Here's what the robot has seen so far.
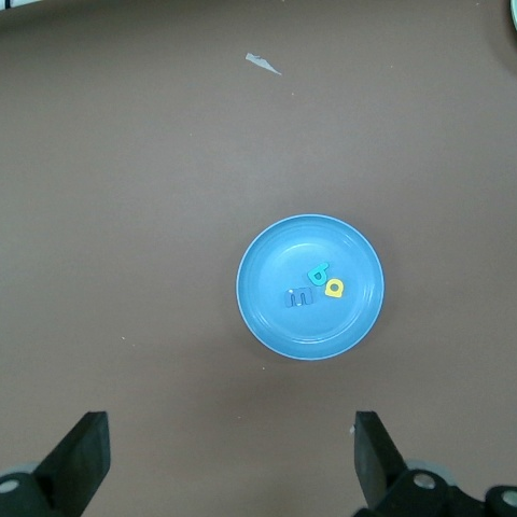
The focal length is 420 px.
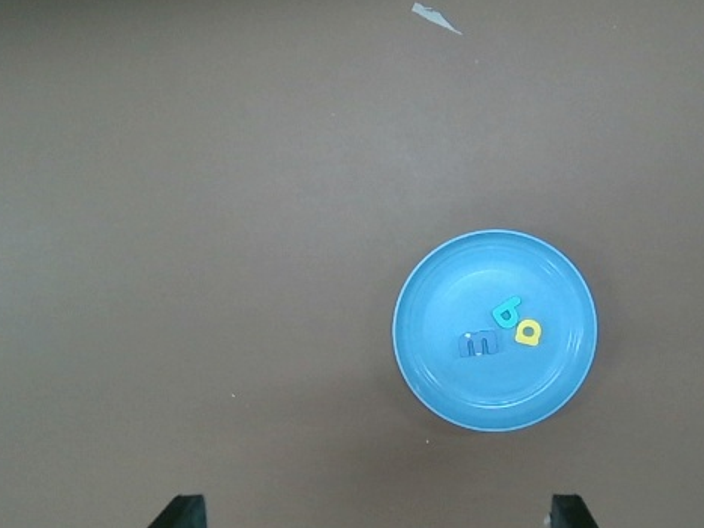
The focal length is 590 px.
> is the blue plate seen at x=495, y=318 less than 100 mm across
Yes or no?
no
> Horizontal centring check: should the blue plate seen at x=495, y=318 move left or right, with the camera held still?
left
